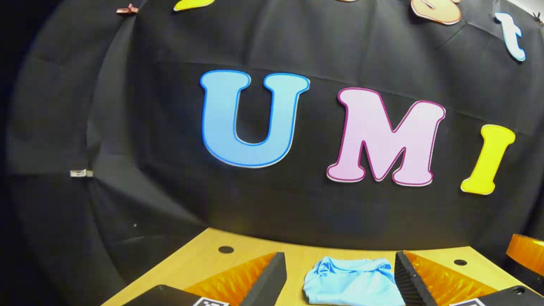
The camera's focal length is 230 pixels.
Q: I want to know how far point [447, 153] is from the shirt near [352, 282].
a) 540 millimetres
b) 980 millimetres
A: a) 540 millimetres
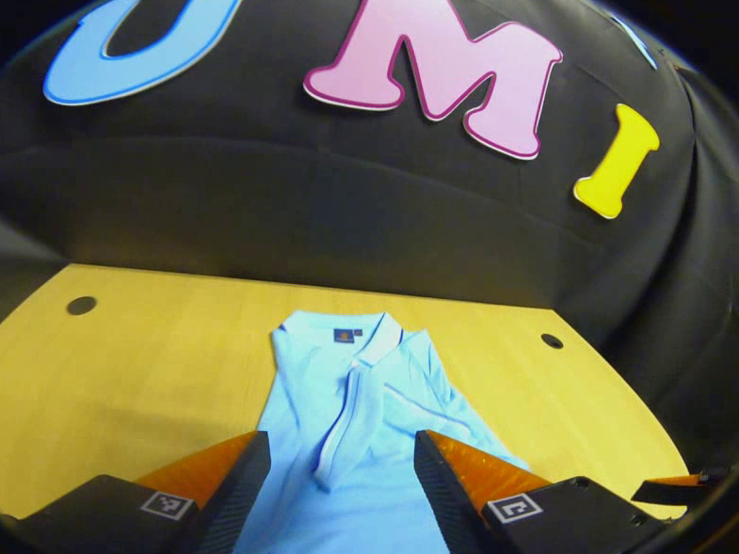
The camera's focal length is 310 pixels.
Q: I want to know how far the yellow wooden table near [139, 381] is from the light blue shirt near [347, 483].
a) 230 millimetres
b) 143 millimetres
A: a) 230 millimetres
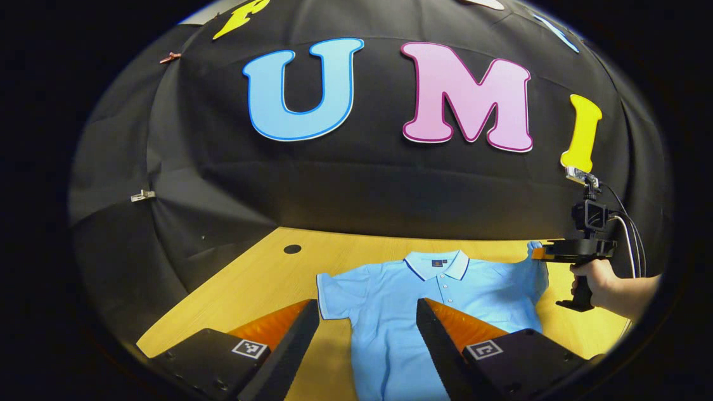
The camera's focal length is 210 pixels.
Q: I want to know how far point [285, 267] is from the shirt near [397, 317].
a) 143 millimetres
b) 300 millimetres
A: b) 300 millimetres
